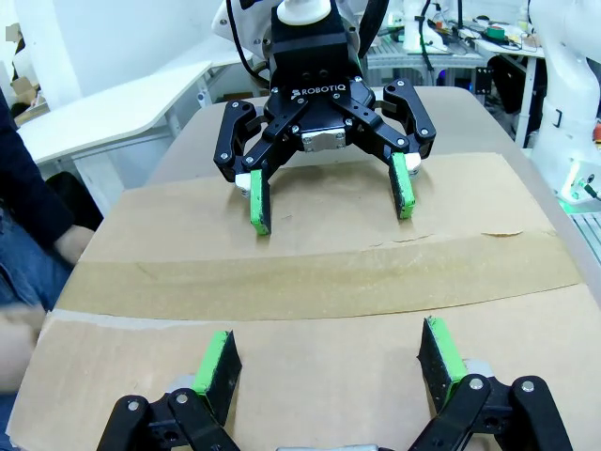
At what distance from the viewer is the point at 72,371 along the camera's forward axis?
14.0cm

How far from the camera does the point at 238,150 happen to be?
0.234 meters

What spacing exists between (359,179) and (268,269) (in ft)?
0.338

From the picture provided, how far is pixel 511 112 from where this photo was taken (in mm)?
1858

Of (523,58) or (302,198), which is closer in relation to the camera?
(302,198)

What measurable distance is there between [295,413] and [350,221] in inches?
5.09

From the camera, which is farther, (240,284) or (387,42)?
(387,42)

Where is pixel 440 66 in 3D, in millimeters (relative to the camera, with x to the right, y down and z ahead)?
(695, -814, 1460)

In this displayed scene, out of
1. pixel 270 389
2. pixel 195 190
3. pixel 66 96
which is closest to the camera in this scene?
pixel 270 389

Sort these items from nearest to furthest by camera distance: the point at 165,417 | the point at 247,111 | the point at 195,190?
1. the point at 165,417
2. the point at 247,111
3. the point at 195,190

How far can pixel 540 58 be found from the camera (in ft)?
4.062

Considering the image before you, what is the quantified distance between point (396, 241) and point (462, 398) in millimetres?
126

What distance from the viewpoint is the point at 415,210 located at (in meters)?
0.217

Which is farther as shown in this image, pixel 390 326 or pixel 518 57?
pixel 518 57

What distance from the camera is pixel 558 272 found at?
0.514ft

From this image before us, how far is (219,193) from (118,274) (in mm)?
104

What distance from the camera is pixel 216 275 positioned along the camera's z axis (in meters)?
0.192

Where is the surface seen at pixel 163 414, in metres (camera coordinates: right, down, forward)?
(-0.043, 0.057, 0.090)

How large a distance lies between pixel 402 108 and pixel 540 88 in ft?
5.907

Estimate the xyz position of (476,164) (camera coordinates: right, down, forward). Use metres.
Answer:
(0.141, -0.053, 0.245)

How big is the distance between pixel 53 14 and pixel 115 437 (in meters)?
1.648

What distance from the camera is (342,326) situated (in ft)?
0.522

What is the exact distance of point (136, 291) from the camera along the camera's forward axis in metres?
0.182
